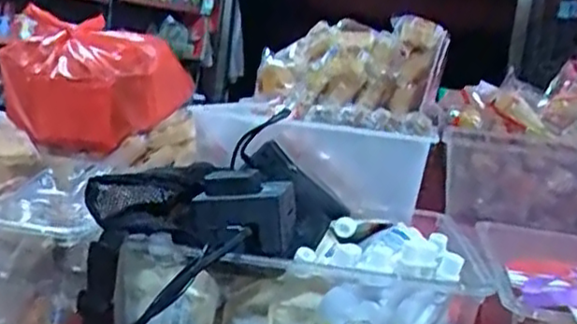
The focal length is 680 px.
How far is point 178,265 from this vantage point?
0.513 meters

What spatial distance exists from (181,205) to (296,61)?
0.681 m

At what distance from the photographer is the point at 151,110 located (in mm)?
881

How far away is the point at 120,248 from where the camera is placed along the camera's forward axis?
0.497m

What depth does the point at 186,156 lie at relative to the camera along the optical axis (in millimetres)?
858

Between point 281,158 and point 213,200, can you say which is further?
point 281,158

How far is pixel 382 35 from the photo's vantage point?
3.736ft

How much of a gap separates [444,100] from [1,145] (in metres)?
0.768

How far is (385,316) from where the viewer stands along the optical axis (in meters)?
0.521

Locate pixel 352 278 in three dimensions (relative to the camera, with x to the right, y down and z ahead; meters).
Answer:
(0.047, 0.087, 0.506)

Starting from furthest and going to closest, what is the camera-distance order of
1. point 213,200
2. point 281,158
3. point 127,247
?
1. point 281,158
2. point 213,200
3. point 127,247

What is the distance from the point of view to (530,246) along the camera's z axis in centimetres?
78.7

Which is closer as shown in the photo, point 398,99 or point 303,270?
point 303,270

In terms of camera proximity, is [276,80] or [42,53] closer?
[42,53]

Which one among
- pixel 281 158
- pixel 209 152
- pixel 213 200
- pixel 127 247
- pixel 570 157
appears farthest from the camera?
pixel 570 157

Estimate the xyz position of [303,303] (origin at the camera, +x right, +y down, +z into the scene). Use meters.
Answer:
(0.011, 0.107, 0.516)

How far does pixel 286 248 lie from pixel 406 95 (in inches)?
25.33

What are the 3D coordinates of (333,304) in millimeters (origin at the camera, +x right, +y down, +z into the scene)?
(34, 108, 518)

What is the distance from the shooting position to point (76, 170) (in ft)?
2.794

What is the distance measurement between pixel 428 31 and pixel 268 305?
69.9cm

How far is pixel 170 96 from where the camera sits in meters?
0.922

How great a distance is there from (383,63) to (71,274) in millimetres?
700

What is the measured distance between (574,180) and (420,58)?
1.022 feet
